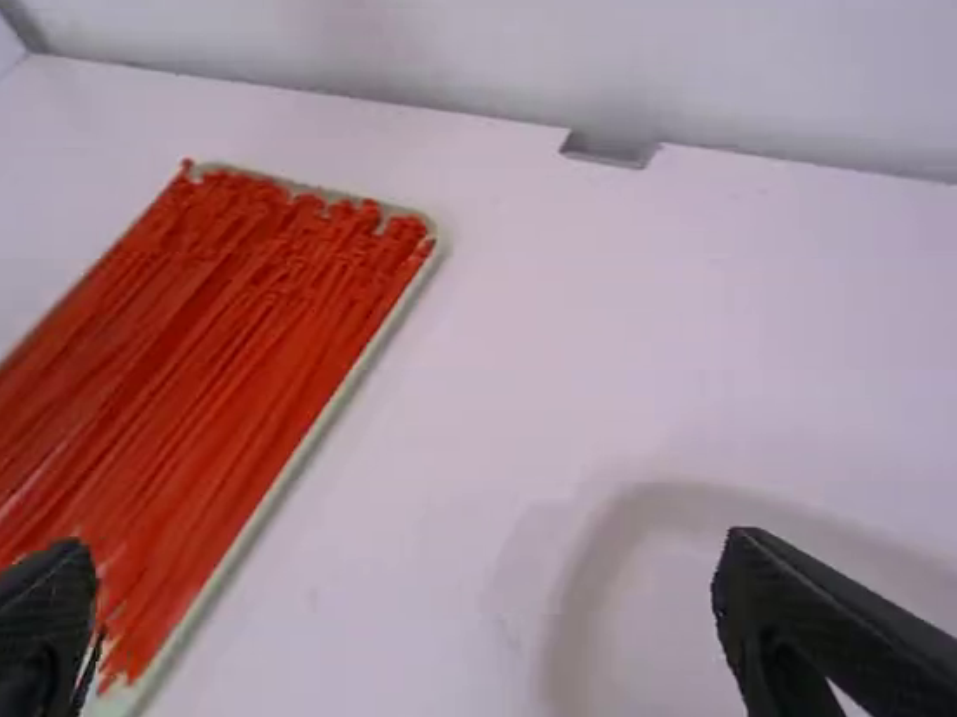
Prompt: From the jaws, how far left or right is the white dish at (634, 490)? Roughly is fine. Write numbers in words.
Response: eleven centimetres right

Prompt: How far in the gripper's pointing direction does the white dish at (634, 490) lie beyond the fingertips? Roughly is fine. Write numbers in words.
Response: twenty centimetres

